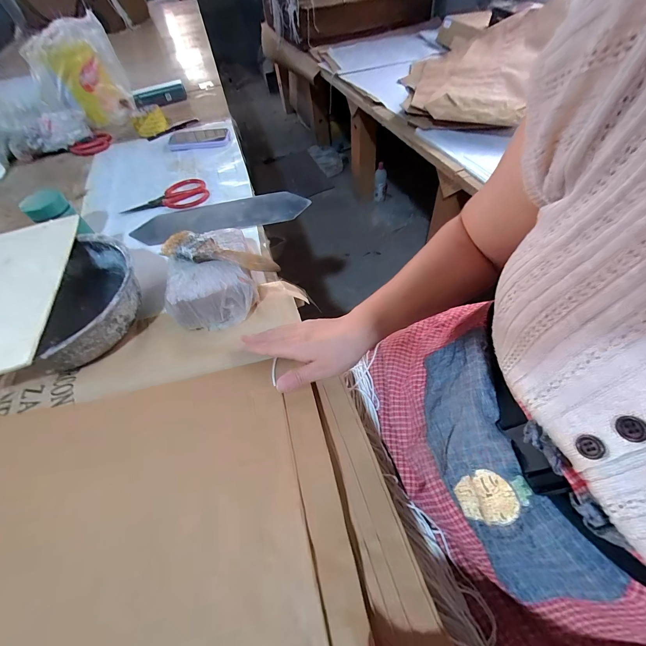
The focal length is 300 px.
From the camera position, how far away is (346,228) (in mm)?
1702

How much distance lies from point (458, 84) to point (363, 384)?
110.9cm

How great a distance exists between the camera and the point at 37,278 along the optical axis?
0.41m

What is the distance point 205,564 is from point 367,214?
1713 mm

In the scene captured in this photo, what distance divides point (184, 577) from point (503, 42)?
1598 mm

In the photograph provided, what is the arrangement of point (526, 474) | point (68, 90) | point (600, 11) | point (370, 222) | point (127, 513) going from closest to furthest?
point (600, 11) < point (526, 474) < point (127, 513) < point (68, 90) < point (370, 222)

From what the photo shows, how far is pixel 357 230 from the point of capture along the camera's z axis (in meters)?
1.69

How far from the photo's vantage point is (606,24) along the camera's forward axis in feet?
0.49

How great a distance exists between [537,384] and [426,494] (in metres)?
0.19

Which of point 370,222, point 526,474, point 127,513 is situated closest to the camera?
point 526,474

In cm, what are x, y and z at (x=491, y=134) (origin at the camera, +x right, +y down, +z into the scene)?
(48.5, -54.2, 85.6)

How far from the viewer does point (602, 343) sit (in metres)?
0.17

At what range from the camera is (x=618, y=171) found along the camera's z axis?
0.16 metres

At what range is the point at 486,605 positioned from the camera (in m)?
0.31

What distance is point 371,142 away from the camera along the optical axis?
1.37 m

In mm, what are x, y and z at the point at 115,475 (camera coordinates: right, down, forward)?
(-204, 150, 293)

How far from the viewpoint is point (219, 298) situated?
38.8cm

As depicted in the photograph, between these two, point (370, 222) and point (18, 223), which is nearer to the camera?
point (18, 223)

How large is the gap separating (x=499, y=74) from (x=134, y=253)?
117.9 cm

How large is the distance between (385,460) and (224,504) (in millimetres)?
211

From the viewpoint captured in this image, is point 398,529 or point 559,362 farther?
point 398,529

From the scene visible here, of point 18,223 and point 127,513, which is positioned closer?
point 127,513

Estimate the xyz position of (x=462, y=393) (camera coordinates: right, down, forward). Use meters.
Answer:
(0.134, 0.067, 0.287)
